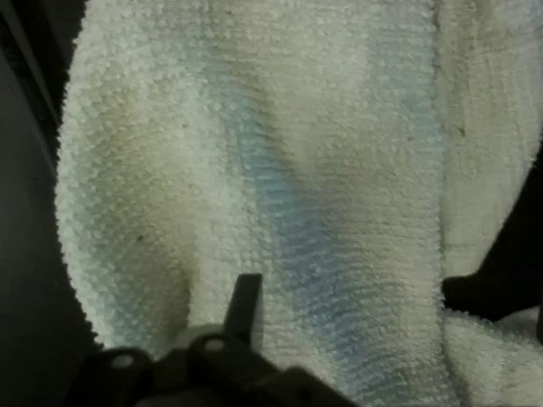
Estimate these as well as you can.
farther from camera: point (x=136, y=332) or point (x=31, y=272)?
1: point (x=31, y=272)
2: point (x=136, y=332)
1
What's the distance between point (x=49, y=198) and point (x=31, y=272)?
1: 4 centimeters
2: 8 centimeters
1
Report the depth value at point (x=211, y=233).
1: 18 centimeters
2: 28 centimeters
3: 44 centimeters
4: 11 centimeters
1
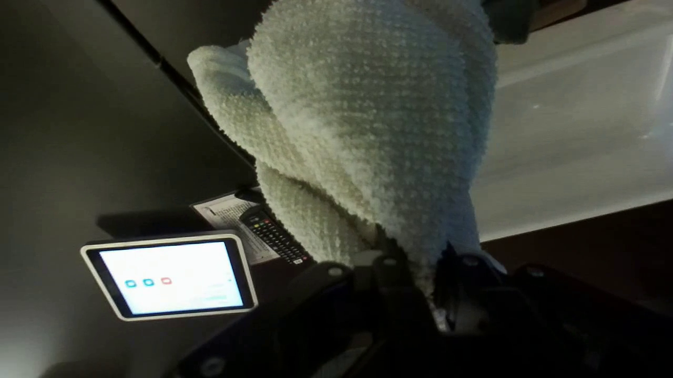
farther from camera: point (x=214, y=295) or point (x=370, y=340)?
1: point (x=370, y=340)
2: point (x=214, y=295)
2
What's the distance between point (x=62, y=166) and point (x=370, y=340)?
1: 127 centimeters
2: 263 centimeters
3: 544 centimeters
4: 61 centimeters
4
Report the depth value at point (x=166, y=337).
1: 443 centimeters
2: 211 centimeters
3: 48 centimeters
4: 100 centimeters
4
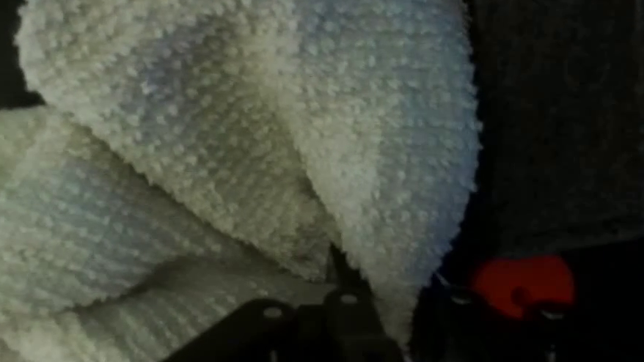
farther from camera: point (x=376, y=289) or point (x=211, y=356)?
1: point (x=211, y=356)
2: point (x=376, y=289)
2
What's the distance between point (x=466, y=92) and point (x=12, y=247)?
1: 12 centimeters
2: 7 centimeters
1
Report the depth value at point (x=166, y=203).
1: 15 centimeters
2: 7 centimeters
1
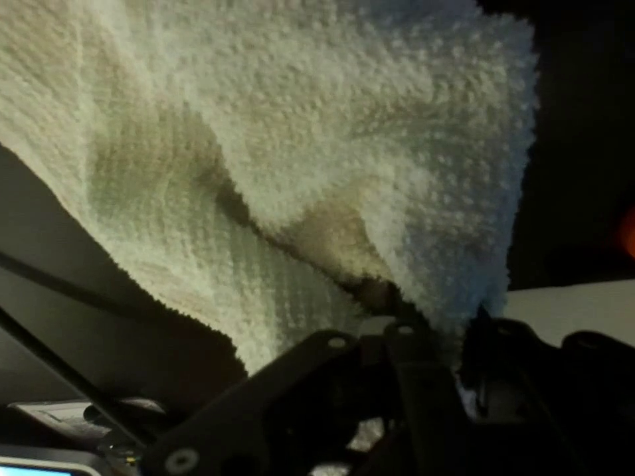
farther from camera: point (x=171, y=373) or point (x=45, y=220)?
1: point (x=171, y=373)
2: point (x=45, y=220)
1
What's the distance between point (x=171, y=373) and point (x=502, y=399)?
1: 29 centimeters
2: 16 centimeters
1
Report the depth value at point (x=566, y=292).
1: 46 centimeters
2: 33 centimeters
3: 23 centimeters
3
